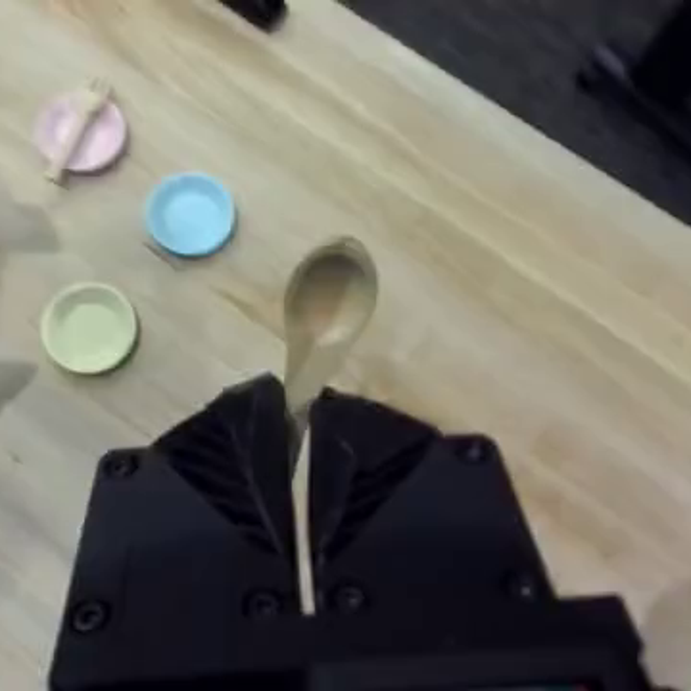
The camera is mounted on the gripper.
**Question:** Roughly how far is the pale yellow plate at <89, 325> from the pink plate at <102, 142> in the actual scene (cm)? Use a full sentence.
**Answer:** distance from the pale yellow plate at <89, 325> to the pink plate at <102, 142> is roughly 17.2 cm

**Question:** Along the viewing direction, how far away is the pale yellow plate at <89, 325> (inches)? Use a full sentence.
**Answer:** The estimated depth of the pale yellow plate at <89, 325> from the camera is 23.9 in.

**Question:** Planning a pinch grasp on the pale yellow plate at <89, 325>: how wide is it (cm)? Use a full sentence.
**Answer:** In reality, the pale yellow plate at <89, 325> is 7.7 cm wide.

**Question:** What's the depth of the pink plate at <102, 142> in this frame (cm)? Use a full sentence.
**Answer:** Seen from the camera, the pink plate at <102, 142> lies at a depth of 64.4 cm.

